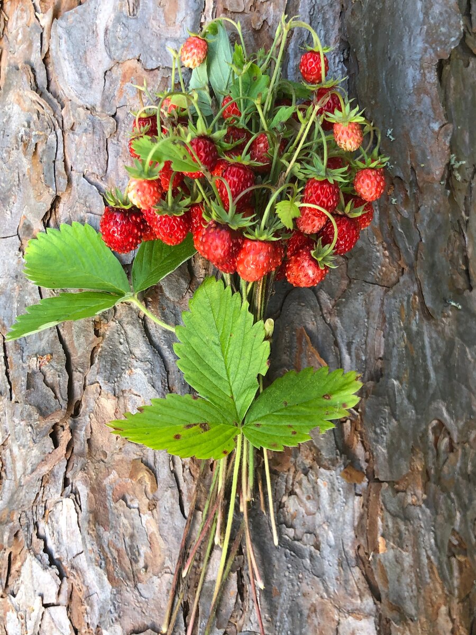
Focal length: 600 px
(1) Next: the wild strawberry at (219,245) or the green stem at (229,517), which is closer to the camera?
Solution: the wild strawberry
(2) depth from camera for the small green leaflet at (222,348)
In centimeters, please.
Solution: about 19.8cm
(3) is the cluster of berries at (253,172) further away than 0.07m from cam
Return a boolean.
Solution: true
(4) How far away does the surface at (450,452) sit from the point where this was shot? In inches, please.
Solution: about 9.0in
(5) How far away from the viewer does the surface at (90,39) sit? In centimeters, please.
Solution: about 23.5cm
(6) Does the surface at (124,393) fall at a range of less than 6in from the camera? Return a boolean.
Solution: false
